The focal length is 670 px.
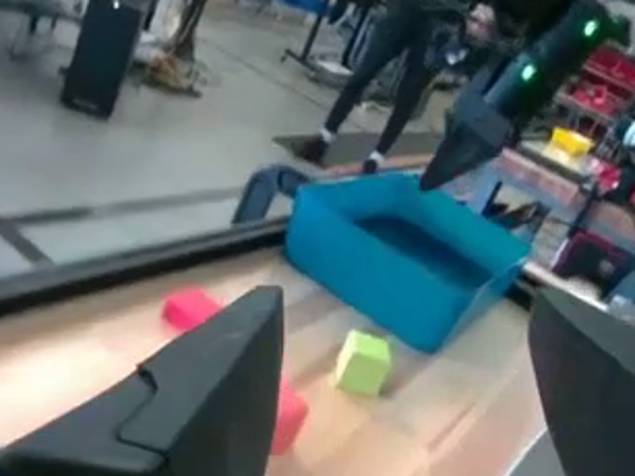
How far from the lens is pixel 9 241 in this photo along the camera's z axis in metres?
2.14

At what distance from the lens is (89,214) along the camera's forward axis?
2466mm

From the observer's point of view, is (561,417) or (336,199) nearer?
(561,417)

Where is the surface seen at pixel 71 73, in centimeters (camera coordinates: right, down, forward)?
(-116.7, -78.5, 322.3)

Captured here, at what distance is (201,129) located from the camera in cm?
374.5

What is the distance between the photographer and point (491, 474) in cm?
45.0

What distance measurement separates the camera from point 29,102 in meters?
3.16

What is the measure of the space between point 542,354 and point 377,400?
15.36 inches

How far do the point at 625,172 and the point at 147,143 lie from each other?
229.2 centimetres

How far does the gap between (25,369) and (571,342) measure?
0.35 meters

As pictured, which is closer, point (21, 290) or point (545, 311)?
point (545, 311)

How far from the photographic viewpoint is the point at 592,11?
512 millimetres

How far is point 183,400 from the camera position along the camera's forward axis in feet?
0.23

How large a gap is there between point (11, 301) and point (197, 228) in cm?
231.5

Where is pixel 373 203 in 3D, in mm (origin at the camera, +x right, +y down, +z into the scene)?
(67, -41, 786)

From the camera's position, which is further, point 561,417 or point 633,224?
point 633,224

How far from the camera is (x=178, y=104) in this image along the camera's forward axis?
392.6cm

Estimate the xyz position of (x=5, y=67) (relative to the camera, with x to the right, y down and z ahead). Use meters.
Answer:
(-1.586, -0.872, 3.461)

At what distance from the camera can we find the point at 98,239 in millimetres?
2317

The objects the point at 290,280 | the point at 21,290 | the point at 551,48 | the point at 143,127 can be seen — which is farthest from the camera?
the point at 143,127

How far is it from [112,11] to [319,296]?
9.582 feet

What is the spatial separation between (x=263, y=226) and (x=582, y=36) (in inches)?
12.87

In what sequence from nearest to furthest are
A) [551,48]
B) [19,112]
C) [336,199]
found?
[551,48]
[336,199]
[19,112]
